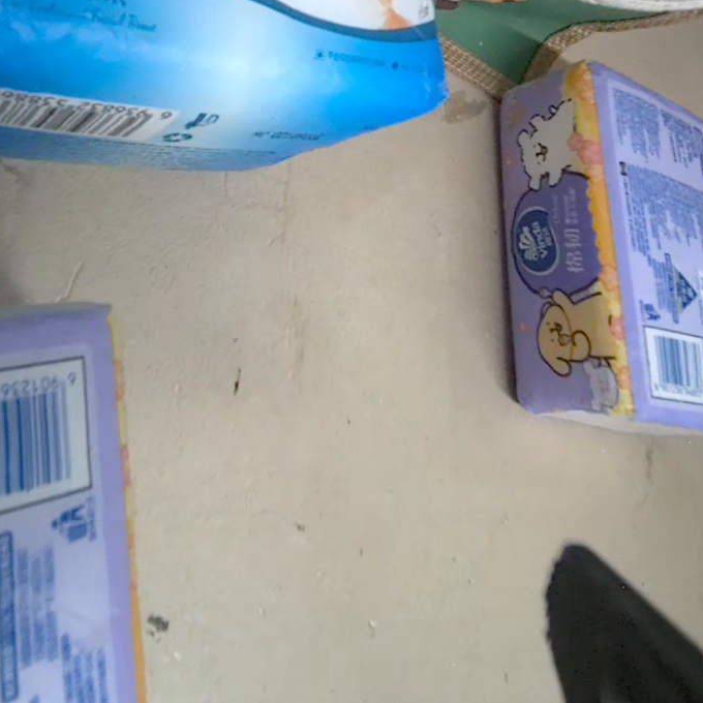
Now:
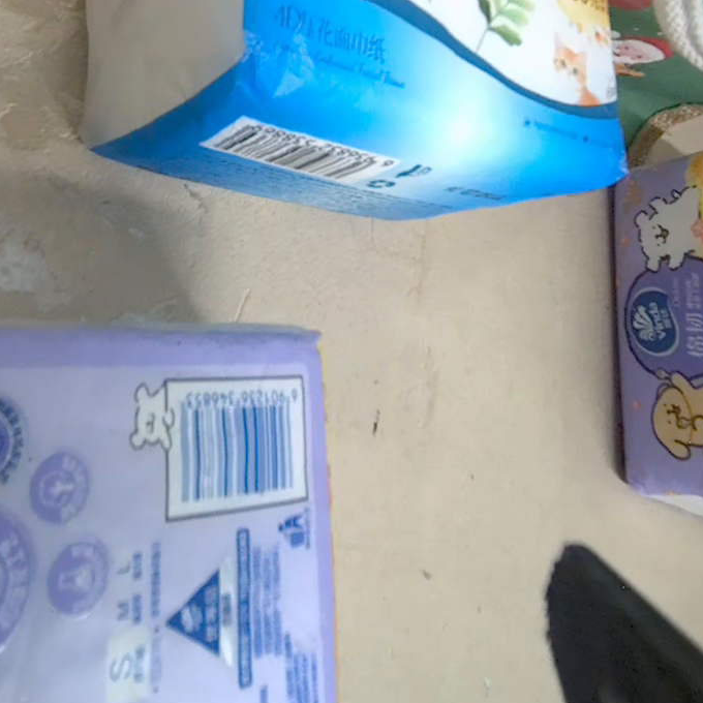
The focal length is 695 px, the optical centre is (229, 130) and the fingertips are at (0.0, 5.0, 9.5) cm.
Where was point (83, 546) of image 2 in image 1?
out of view
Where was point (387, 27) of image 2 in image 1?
out of view
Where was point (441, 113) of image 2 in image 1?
[210, 54]
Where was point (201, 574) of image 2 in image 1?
out of view
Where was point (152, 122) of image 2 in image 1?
out of view
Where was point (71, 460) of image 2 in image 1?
out of view
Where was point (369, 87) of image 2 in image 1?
[110, 34]
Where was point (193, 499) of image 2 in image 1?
out of view
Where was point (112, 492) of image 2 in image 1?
out of view
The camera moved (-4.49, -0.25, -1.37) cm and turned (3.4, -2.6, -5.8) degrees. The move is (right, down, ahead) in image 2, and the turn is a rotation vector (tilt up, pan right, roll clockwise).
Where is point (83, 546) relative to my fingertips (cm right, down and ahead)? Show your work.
In image 1: out of view, so can't triangulate
Estimated depth ≈ 12.0 cm
Right of the camera ≈ -2.5 cm
Down from the camera ≈ 6.7 cm
Offset = (right, down, depth) − fingertips = (-2.5, 6.7, 12.0) − (0.0, 5.0, 9.5) = (-2.5, 1.7, 2.5) cm
Would the fingertips close on that exact spot? no
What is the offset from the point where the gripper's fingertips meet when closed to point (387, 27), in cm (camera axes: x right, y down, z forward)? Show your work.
In image 1: out of view, so can't triangulate
Estimated depth ≈ 15.2 cm
Right of the camera ≈ 3.5 cm
Down from the camera ≈ -2.1 cm
Offset = (right, down, depth) − fingertips = (3.5, -2.1, 15.2) − (0.0, 5.0, 9.5) = (3.5, -7.1, 5.7) cm
Would the fingertips close on that exact spot? no
